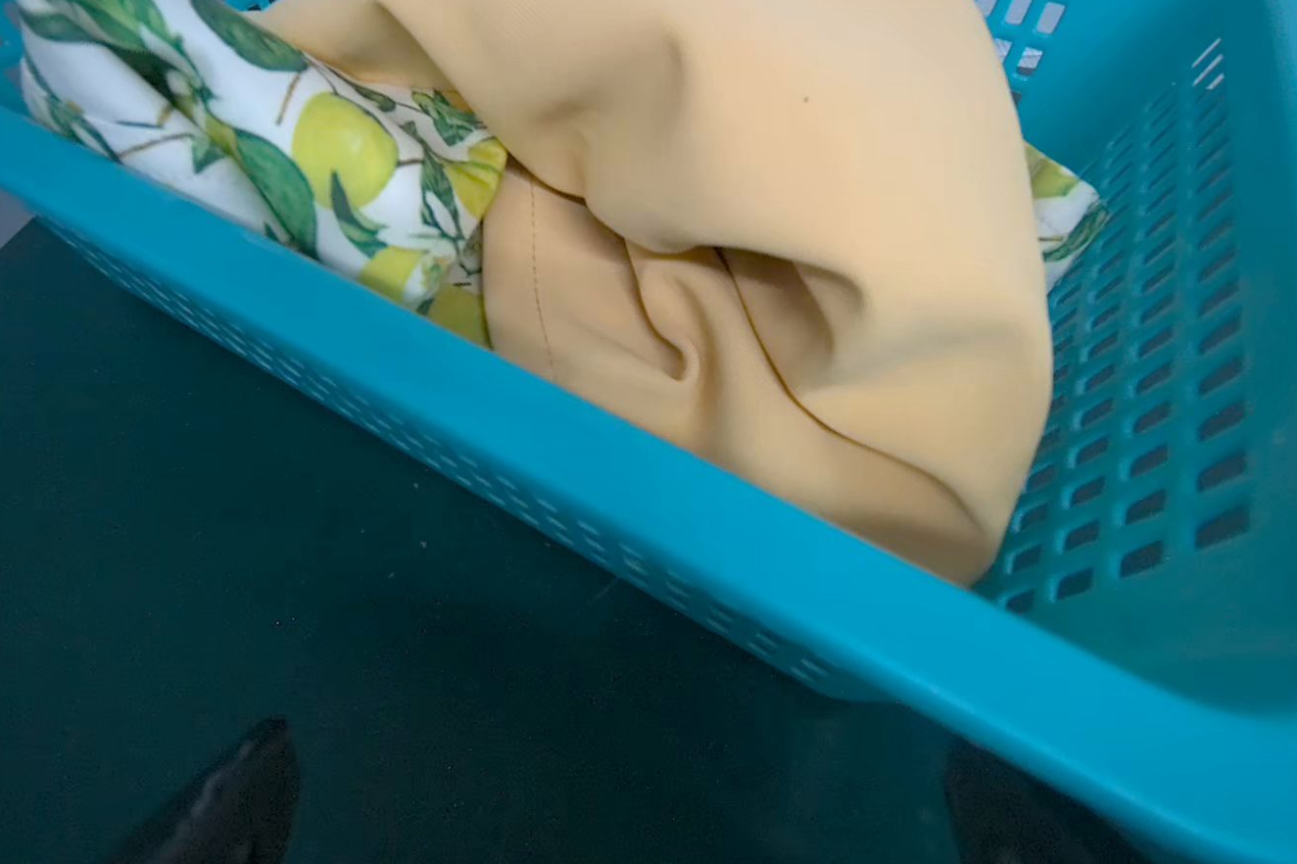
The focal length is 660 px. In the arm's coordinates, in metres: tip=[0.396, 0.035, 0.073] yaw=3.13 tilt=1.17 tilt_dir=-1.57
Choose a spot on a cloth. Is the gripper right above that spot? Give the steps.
Cloth: at (352, 168)
Spot straight below the gripper: (619, 842)
Offset right in the image ≈ -0.049 m
Offset up in the image ≈ 0.090 m
Image right, in the arm's axes = (cos(yaw), sin(yaw)) = (cos(3.13), sin(3.13)) = (-1.000, 0.012)
Image up, in the arm's axes = (-sin(yaw), cos(yaw)) = (-0.012, -1.000)
Move = offset right × image right + offset up × image up = -0.049 × (-1.000, 0.012) + 0.090 × (-0.012, -1.000) = (0.048, -0.091) m
Goal = tip + move = (0.396, 0.035) + (0.048, -0.091) = (0.444, -0.056) m
Length of the move = √(0.048² + (-0.091)²) = 0.103 m
Lined up (within 0.02 m)? 0.103 ≥ 0.02, so no
